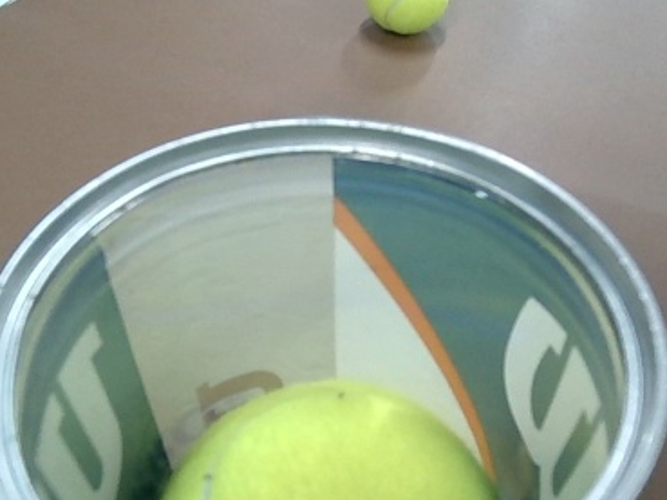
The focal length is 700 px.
Operator: Report the depth value at pixel [582, 295]. I need it in meters. A rough figure will do. Digits only.
Robot: 0.11
Operator: What distance separates pixel [563, 224] from the camera, in meters? A rough figure will do. Digits only.
Robot: 0.11
Operator: So how far away from us is pixel [308, 152] in this picture, in meters? A rough figure will do. Digits only.
Robot: 0.13
Operator: From the viewpoint of this shot, is pixel [400, 439] under 0.071 m away? (Y/N)
Robot: N
